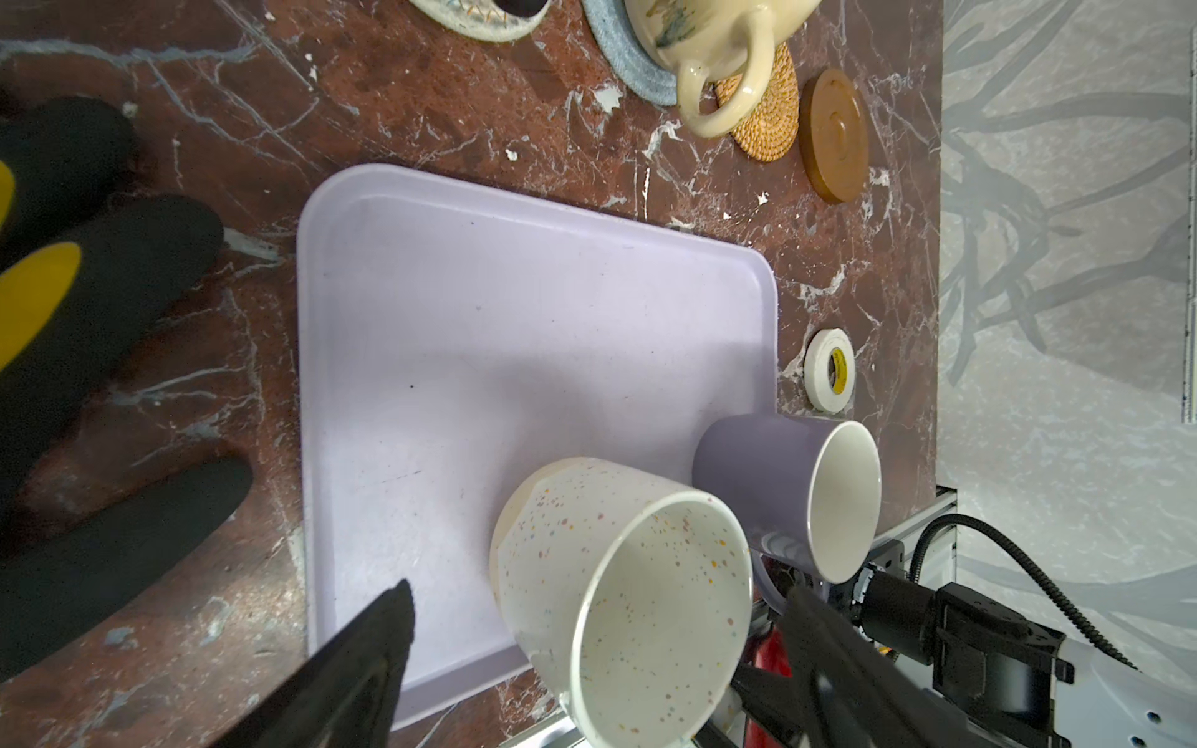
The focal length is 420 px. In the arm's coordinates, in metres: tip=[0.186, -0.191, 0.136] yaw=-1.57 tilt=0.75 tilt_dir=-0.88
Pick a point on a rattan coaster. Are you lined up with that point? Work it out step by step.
Rattan coaster: at (767, 131)
Spot straight below the gripper: (433, 487)
Offset right in the image ≈ 0.254 m
Offset up in the image ≈ 0.226 m
Image right, in the arm's axes = (cos(yaw), sin(yaw)) = (cos(-1.57), sin(-1.57)) = (0.001, -1.000)
Image up, in the arm's axes = (-sin(yaw), cos(yaw)) = (1.000, 0.001)
Move = offset right · image right + offset up · image up = 0.254 · (0.001, -1.000) + 0.226 · (1.000, 0.001) = (0.226, -0.254) m
Target = tip + move = (0.186, -0.191) + (0.226, -0.254) = (0.412, -0.445) m
Length of the move = √(0.226² + (-0.254)²) = 0.340 m
Lined up (within 0.02 m)? 0.340 ≥ 0.02, so no
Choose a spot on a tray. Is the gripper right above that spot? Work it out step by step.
Tray: at (517, 331)
Spot straight below the gripper: (433, 487)
Offset right in the image ≈ 0.042 m
Offset up in the image ≈ 0.069 m
Image right, in the arm's axes = (cos(yaw), sin(yaw)) = (cos(-1.57), sin(-1.57)) = (0.001, -1.000)
Image up, in the arm's axes = (-sin(yaw), cos(yaw)) = (1.000, 0.001)
Move = offset right · image right + offset up · image up = 0.042 · (0.001, -1.000) + 0.069 · (1.000, 0.001) = (0.069, -0.042) m
Target = tip + move = (0.186, -0.191) + (0.069, -0.042) = (0.255, -0.233) m
Length of the move = √(0.069² + (-0.042)²) = 0.081 m
Lined up (within 0.02 m)? 0.081 ≥ 0.02, so no
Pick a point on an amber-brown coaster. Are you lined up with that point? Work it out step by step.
Amber-brown coaster: at (833, 136)
Spot straight below the gripper: (433, 487)
Offset right in the image ≈ 0.353 m
Offset up in the image ≈ 0.250 m
Image right, in the arm's axes = (cos(yaw), sin(yaw)) = (cos(-1.57), sin(-1.57)) = (0.001, -1.000)
Image up, in the arm's axes = (-sin(yaw), cos(yaw)) = (1.000, 0.001)
Move = offset right · image right + offset up · image up = 0.353 · (0.001, -1.000) + 0.250 · (1.000, 0.001) = (0.250, -0.353) m
Target = tip + move = (0.186, -0.191) + (0.250, -0.353) = (0.436, -0.544) m
Length of the move = √(0.250² + (-0.353)²) = 0.433 m
Lined up (within 0.02 m)? 0.433 ≥ 0.02, so no
